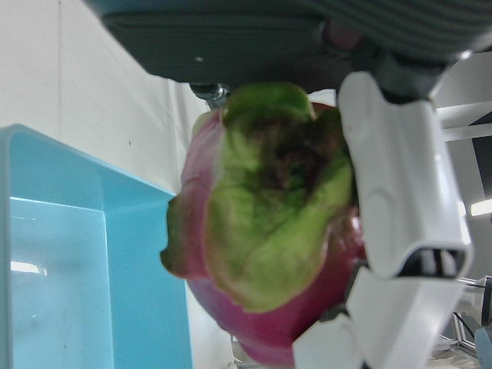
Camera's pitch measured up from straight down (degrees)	87 degrees
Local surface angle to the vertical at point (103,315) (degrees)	88 degrees
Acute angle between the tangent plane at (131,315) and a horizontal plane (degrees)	90 degrees
